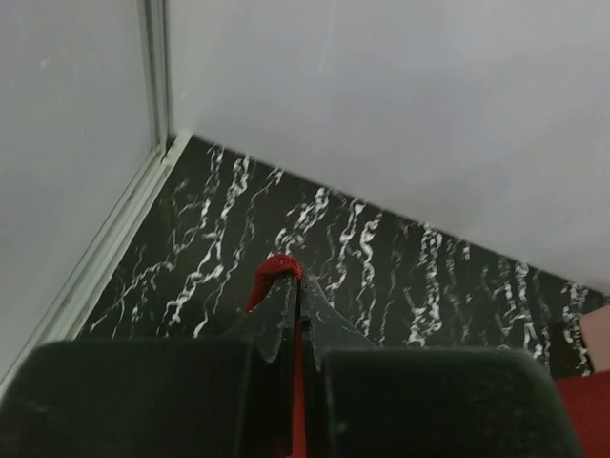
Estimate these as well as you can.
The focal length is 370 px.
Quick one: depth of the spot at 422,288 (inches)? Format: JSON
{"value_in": 26.9}
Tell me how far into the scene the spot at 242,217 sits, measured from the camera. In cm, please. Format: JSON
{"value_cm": 64.7}
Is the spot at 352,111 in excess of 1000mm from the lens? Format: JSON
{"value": false}
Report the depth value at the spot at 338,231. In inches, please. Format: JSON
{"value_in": 27.2}
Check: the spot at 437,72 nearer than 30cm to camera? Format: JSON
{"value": false}
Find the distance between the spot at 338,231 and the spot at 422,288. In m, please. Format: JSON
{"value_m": 0.187}
